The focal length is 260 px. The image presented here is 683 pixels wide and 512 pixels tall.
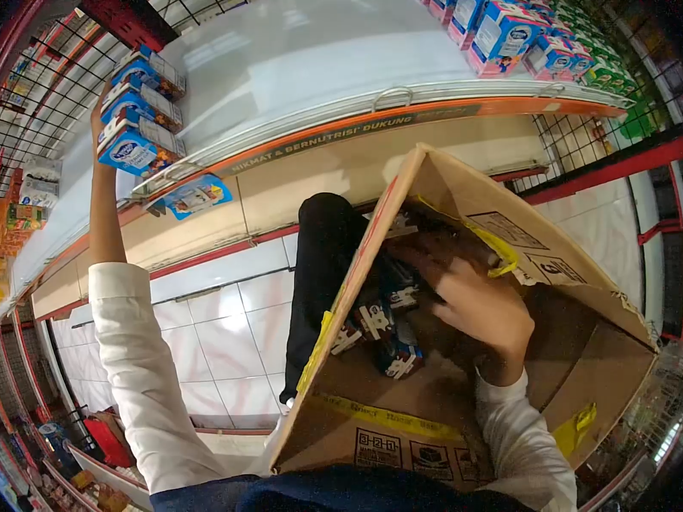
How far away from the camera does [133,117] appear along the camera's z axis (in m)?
0.171

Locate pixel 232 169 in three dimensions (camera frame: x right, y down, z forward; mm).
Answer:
(-132, -107, 290)

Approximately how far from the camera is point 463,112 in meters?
0.267

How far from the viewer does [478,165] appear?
0.605 metres

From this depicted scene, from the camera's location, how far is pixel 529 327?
7.46 inches

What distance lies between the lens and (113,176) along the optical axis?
0.726 ft

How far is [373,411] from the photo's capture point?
0.777 feet

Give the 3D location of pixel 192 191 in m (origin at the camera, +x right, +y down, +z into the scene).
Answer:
(-0.196, -0.086, 0.299)

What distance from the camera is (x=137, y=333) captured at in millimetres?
216

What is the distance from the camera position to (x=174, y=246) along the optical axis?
2.141 ft

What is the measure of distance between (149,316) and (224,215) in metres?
0.426

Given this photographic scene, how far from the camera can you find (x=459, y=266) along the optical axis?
207 millimetres

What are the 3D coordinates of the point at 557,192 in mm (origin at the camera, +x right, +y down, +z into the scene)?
(819, -239, 719)
